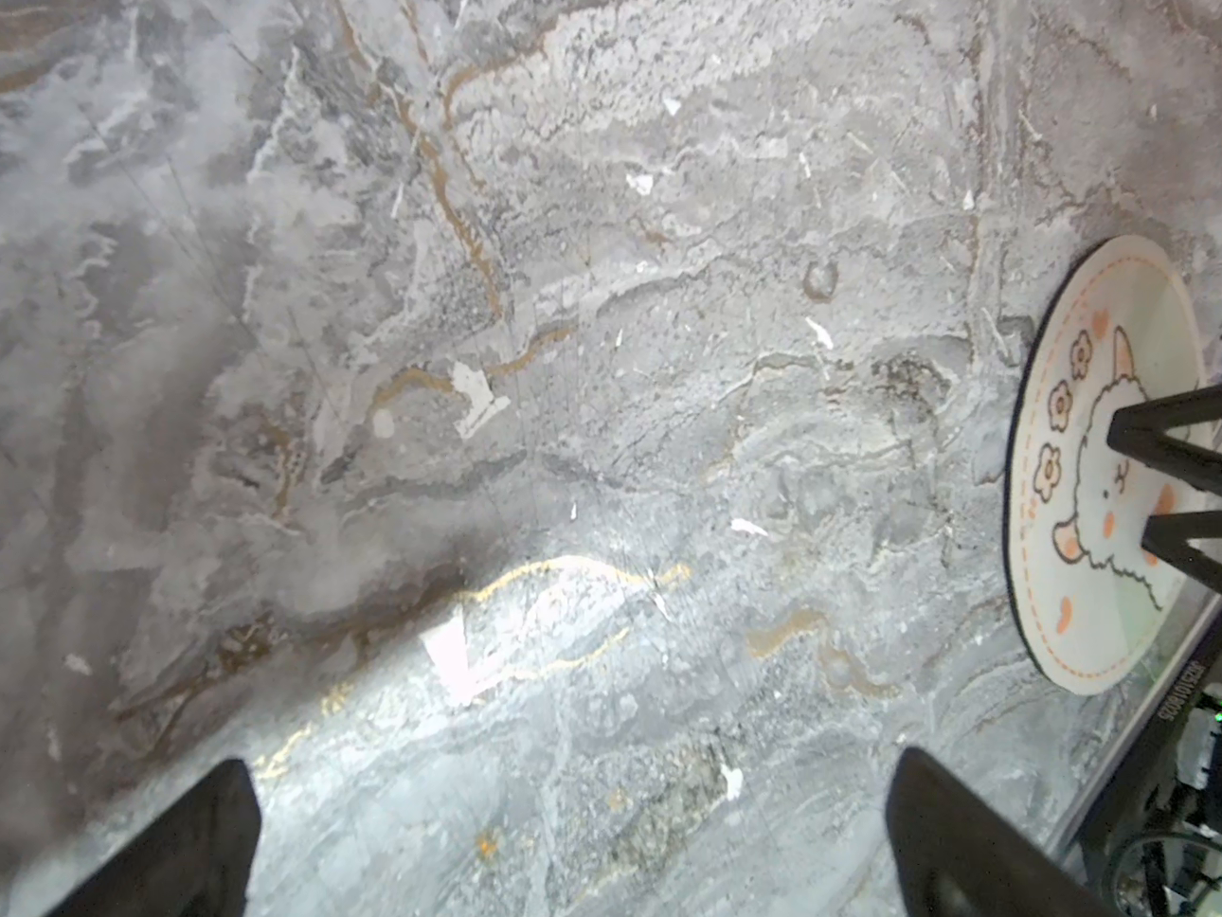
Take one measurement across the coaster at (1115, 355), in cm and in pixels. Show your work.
Real size ≈ 17.8 cm
Edges: (1105, 242), (1105, 688)
Apparent size = 688 - 242 = 446 px
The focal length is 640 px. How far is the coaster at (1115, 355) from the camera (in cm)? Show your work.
Depth = focal length * real size / apparent size = 640 * 17.8 / 446 = 25.5 cm
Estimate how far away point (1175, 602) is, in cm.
31.3
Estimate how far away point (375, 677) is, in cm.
12.2
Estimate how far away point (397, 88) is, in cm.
11.6
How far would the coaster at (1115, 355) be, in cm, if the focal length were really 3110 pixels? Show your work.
Depth = focal length * real size / apparent size = 3110 * 17.8 / 446 = 124.1 cm
